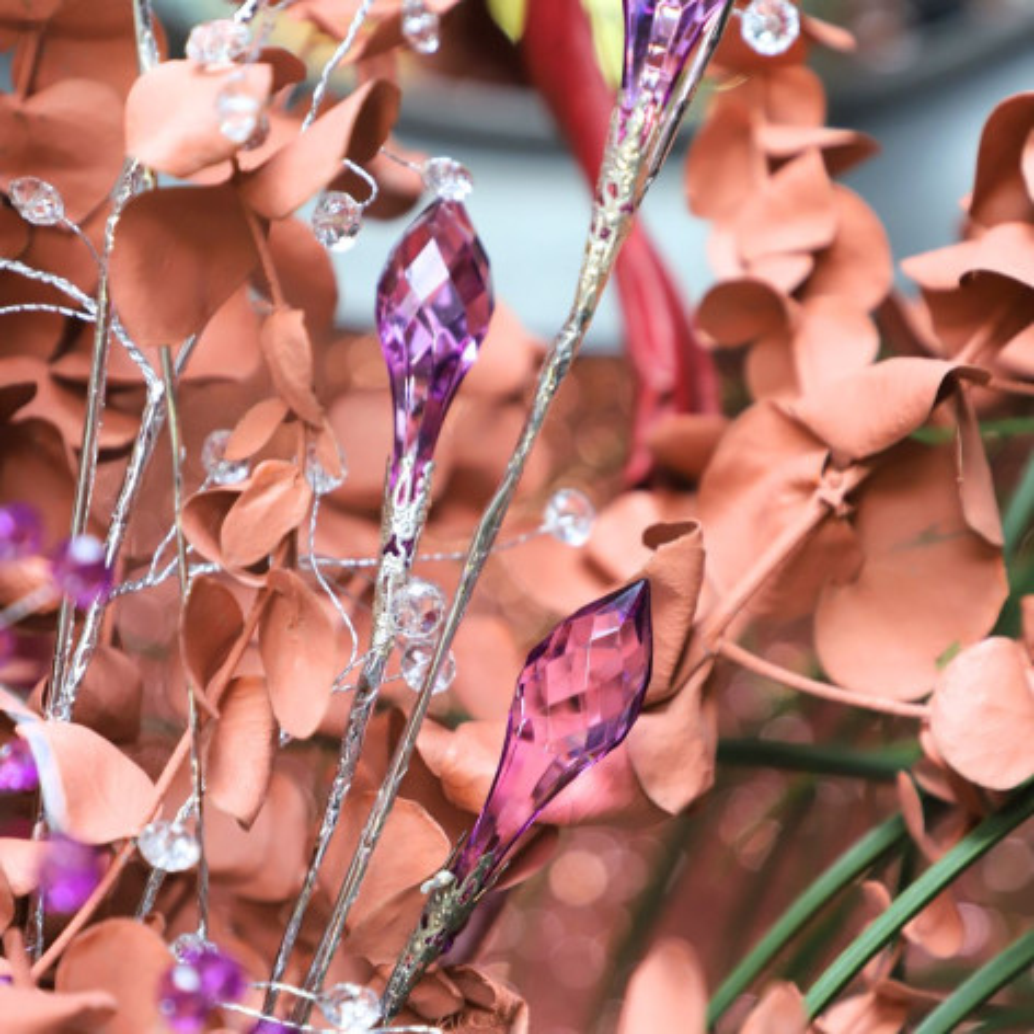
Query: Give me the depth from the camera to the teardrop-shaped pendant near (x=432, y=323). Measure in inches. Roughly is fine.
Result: 15 in
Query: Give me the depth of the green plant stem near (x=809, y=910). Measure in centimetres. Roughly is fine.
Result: 48 cm
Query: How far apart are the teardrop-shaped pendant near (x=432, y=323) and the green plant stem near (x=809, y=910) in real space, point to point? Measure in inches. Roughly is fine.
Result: 7 in
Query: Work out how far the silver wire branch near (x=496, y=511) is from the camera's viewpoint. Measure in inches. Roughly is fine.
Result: 15 in
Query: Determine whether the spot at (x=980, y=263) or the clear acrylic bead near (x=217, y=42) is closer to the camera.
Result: The clear acrylic bead near (x=217, y=42)
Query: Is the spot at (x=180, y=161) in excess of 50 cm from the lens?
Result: Nope
